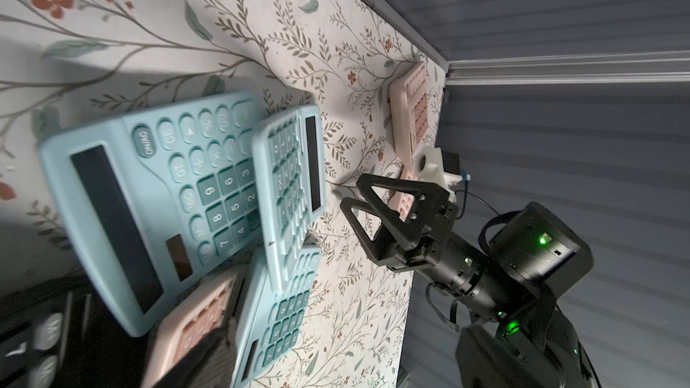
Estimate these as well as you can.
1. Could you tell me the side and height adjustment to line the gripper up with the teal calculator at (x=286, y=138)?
left by 4.2 centimeters; up by 2.1 centimeters
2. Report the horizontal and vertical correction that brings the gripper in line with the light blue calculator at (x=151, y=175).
left by 11.7 centimeters; up by 1.5 centimeters
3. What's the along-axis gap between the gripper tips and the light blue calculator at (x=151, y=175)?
9.2 centimeters
